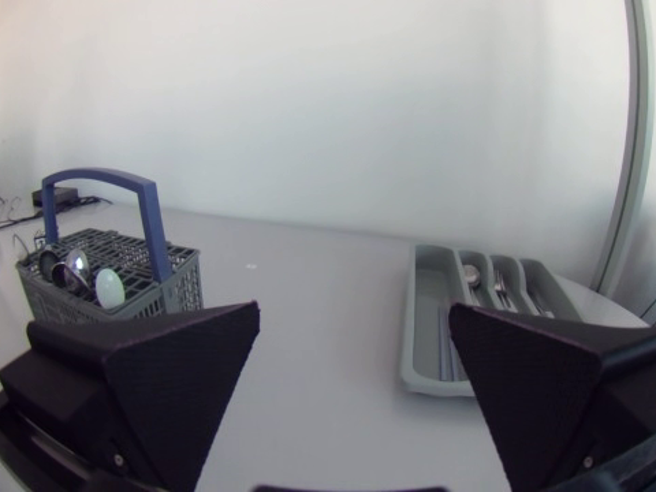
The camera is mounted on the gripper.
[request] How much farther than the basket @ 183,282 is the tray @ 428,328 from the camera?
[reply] ~119 mm
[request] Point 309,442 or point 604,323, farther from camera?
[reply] Point 604,323
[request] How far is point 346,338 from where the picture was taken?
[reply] ~396 mm
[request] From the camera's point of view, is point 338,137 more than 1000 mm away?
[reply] No
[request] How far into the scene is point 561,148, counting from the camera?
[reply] ~631 mm
